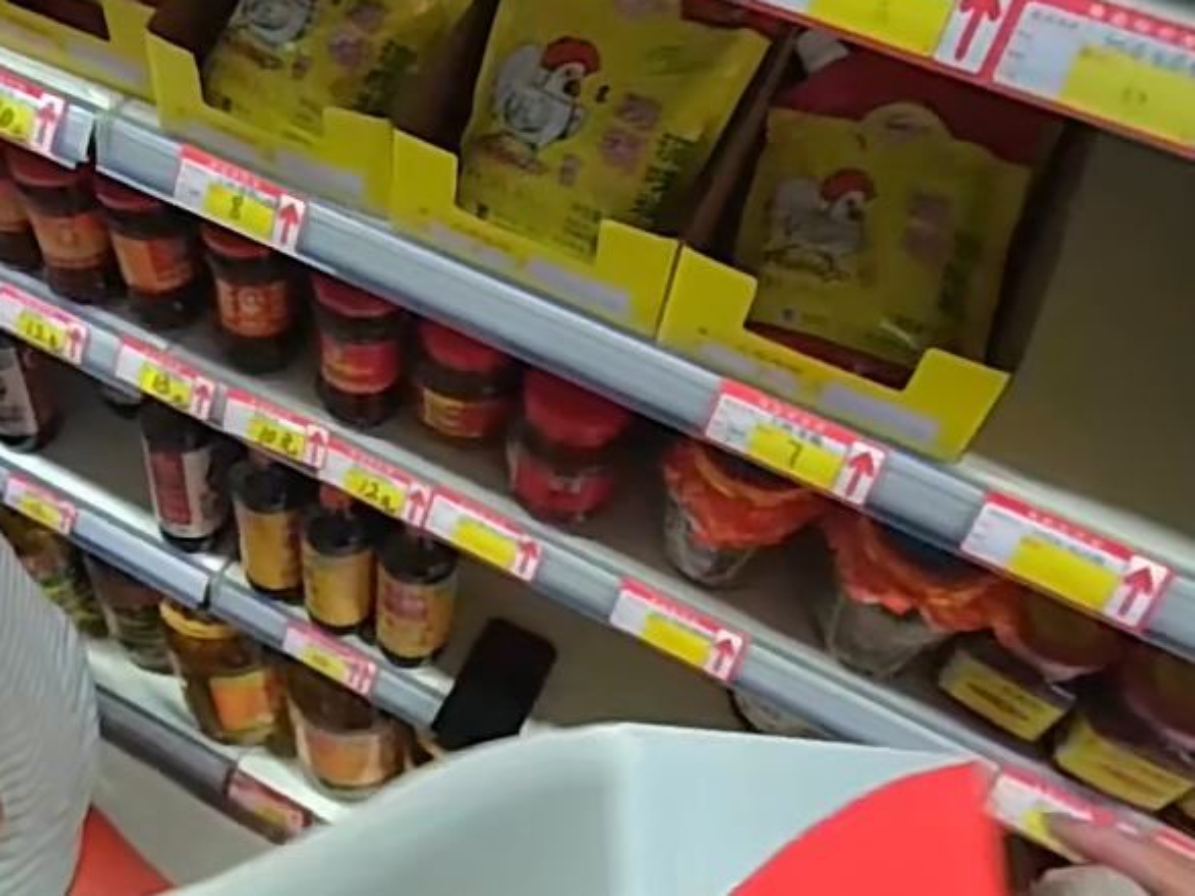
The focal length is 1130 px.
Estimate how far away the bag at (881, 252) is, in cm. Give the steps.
Edge pixels: (747, 195), (1005, 263)
Actual size ~ 14.3 cm
Apparent size = sqrt((1005 - 747)**2 + (263 - 195)**2) = 267 px
Distance from the camera = focal length * actual size / apparent size = 1130 * 14.3 / 267 = 60.5 cm
